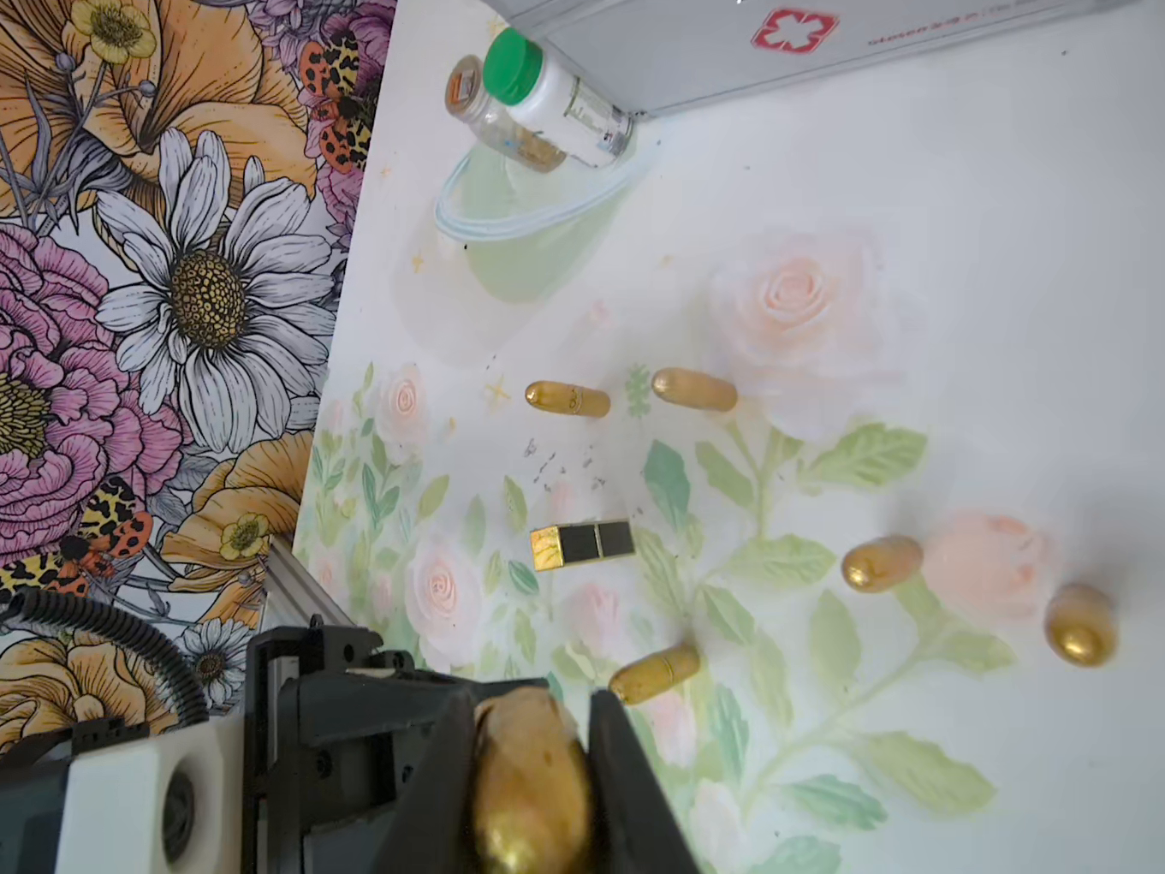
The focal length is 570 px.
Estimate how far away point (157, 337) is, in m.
0.635
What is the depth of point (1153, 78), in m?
0.236
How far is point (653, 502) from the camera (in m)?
0.380
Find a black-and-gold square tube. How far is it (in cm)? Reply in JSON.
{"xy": [579, 544], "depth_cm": 34.7}
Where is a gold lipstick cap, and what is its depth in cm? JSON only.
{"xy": [526, 773], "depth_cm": 7.5}
